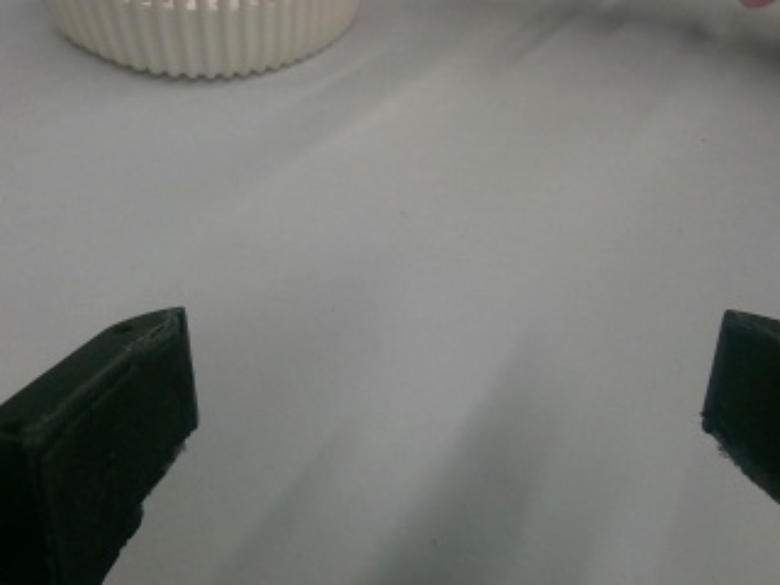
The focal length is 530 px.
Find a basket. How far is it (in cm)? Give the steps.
Location: (205, 30)
Endpoints: (71, 39), (335, 39)
Apparent size = 335 - 71 = 264 px
True size ≈ 11.0 cm
Depth = focal length * true size / apparent size = 530 * 11.0 / 264 = 22.1 cm
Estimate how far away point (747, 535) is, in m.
0.144
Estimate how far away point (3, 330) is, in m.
0.143
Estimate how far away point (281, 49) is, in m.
0.228
